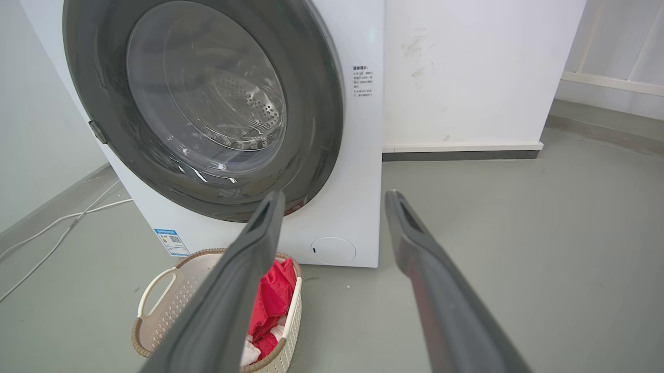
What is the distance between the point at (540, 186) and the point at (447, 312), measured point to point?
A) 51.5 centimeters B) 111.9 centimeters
B) 111.9 centimeters
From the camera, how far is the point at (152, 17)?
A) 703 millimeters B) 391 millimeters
B) 391 millimeters
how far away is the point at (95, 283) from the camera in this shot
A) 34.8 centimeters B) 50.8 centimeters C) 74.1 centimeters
C) 74.1 centimeters
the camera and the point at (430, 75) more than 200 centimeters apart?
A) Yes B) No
B) No
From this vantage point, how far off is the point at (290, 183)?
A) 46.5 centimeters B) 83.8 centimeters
A) 46.5 centimeters
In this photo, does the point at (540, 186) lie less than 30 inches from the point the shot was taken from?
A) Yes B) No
B) No
